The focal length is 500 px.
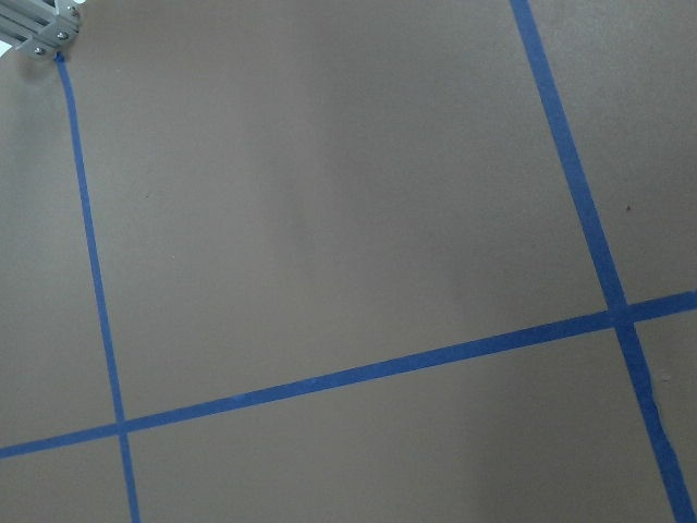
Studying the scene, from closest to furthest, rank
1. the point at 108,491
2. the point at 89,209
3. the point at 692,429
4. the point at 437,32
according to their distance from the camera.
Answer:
the point at 692,429, the point at 437,32, the point at 108,491, the point at 89,209

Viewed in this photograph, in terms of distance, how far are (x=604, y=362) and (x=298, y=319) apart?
0.657ft

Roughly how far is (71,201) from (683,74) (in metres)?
0.493

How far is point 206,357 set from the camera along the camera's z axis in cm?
40.0

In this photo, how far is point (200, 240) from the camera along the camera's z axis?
0.410m

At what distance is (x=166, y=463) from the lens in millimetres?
409

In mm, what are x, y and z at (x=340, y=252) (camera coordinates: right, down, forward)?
(-6, -5, 357)

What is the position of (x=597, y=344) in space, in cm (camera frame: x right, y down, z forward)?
(14.2, 4.9, 28.7)

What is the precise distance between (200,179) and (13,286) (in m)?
0.251

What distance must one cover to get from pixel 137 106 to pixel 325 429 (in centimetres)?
32.3

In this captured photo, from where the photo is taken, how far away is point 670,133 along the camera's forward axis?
27.9 centimetres

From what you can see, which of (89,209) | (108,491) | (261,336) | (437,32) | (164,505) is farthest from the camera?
(89,209)

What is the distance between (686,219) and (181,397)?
372mm

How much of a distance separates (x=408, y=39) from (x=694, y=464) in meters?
0.307

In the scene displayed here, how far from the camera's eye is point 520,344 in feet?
0.998

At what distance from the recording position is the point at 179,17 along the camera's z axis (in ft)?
1.425

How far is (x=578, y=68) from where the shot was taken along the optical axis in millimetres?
301

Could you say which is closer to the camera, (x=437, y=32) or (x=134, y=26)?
(x=437, y=32)

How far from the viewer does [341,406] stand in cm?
34.9

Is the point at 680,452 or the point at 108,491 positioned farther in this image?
the point at 108,491

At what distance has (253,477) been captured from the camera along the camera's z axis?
375 mm

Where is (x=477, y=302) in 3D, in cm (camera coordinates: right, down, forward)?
(8.1, 2.7, 31.6)

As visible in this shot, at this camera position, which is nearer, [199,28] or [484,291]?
[484,291]
